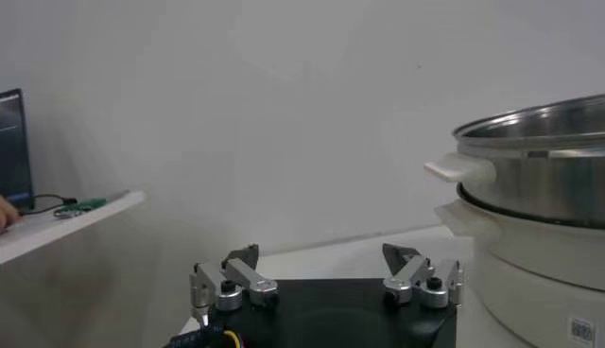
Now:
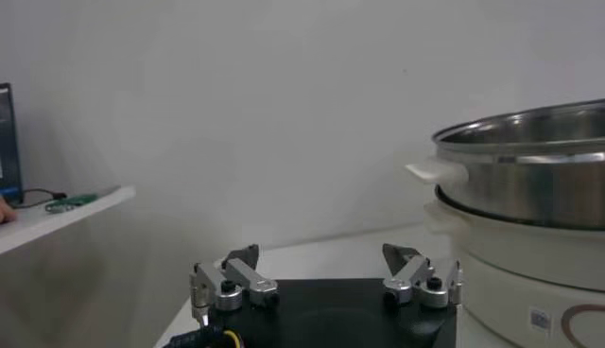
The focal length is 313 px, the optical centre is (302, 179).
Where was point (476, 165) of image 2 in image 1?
[504, 160]
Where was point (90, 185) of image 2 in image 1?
[100, 190]
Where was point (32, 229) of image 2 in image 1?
[39, 235]
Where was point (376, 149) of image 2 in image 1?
[390, 148]
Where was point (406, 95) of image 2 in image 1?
[420, 92]
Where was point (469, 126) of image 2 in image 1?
[493, 120]
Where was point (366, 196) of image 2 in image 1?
[380, 196]
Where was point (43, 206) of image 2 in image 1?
[51, 212]
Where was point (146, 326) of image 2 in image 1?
[157, 332]
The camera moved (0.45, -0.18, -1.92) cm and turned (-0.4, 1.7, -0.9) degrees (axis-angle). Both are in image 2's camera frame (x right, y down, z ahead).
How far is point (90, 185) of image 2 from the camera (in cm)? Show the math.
In image 1: (100, 190)
Lens distortion: small
Without the rotation = (100, 190) rotated by (0.4, -1.7, 0.9) degrees = (86, 185)
Parallax in x = 86 − 90 = -4 px, too small to triangulate
Estimated depth ≈ 75.5 cm
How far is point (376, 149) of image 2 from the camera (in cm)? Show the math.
In image 1: (390, 148)
Lens distortion: small
Without the rotation = (390, 148) rotated by (0.4, -1.7, 0.9) degrees = (381, 147)
Parallax in x = 381 − 376 = 5 px, too small to triangulate
Estimated depth ≈ 67.1 cm
